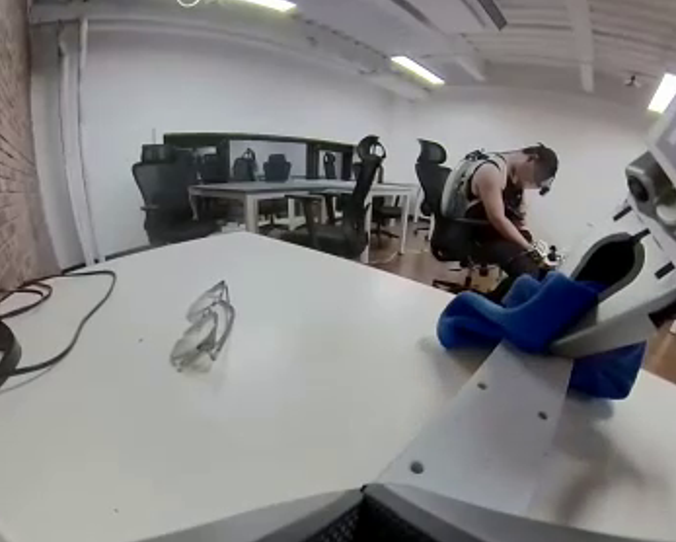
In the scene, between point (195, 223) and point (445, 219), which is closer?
point (445, 219)

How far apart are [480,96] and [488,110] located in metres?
0.295

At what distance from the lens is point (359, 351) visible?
0.761 ft

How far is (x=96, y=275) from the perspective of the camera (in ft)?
1.351

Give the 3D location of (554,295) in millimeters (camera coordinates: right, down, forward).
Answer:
(132, 9, 155)

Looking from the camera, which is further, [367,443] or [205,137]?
[205,137]

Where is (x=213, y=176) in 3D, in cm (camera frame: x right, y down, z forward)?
(-163.7, -129.1, 383.6)

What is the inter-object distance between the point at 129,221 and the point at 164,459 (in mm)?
3726

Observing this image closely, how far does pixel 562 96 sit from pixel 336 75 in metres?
3.391

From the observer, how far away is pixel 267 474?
12.3 centimetres

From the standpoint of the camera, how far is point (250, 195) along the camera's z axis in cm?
210.8

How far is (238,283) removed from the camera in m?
0.373

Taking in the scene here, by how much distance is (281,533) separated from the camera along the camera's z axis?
5.7 cm

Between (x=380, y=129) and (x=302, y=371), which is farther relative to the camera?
(x=380, y=129)

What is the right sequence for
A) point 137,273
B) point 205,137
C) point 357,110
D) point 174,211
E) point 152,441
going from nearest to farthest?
1. point 152,441
2. point 137,273
3. point 174,211
4. point 205,137
5. point 357,110

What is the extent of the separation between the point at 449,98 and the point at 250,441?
5.823 m

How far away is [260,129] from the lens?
397.1 centimetres

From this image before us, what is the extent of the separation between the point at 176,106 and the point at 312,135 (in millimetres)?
1970

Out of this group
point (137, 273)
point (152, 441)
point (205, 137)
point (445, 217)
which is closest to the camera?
point (152, 441)

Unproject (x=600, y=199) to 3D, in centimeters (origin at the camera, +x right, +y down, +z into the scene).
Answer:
(354.6, -118.9, 324.2)

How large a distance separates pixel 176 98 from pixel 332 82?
2335mm

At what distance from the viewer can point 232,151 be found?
12.614ft

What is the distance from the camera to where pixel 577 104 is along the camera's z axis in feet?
11.100
